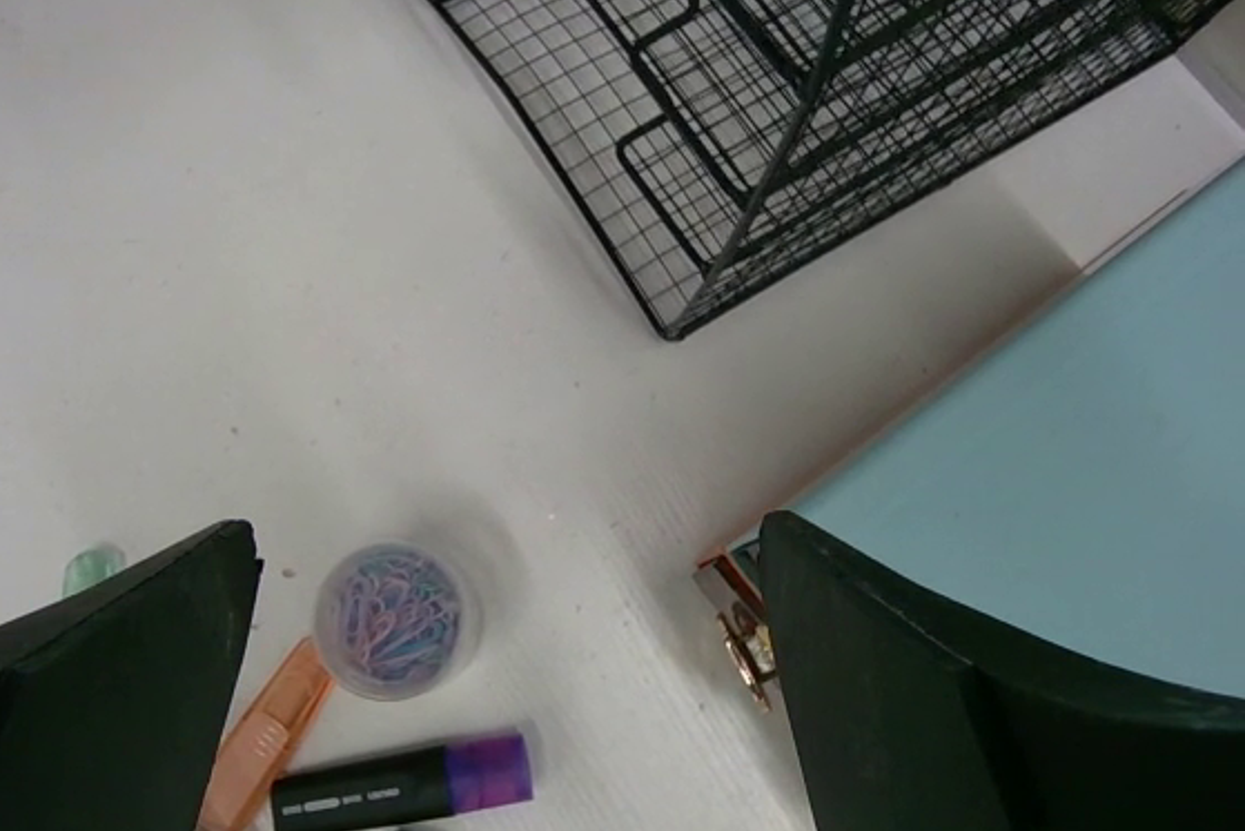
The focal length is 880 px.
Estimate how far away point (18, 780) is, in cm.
8.1
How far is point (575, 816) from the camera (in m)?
0.36
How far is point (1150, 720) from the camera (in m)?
0.06
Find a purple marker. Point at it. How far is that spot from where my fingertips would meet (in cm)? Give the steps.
Where the fingertips would meet: at (505, 537), depth ~ 14.9 cm
Purple marker: at (451, 778), depth ~ 34.7 cm
Ahead = object depth - fingertip depth = 34.7 - 14.9 = 19.8 cm
Right of the fingertips ~ -2.9 cm
Down from the fingertips ~ 12.1 cm
Distance = sqrt(ahead**2 + right**2 + down**2) = sqrt(19.8**2 + (-2.9)**2 + 12.1**2) = 23.4 cm
